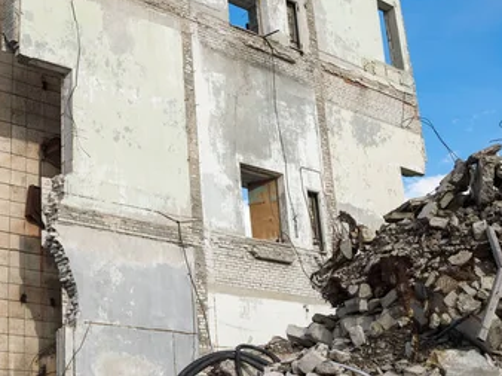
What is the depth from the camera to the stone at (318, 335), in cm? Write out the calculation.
Opposite edges: (307, 333), (332, 333)
Actual size across the line of sight ~ 25.0 cm
Size in the image = 332 - 307 = 25 px
Focal length ~ 830 px
Depth = focal length * actual size / size in the image = 830 * 25.0 / 25 = 830.0 cm
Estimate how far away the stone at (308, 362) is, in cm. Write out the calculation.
Opposite edges: (298, 372), (319, 352)
Actual size across the line of sight ~ 23.1 cm
Size in the image = sqrt((319 - 298)**2 + (372 - 352)**2) = 29 px
Depth = focal length * actual size / size in the image = 830 * 23.1 / 29 = 661.1 cm
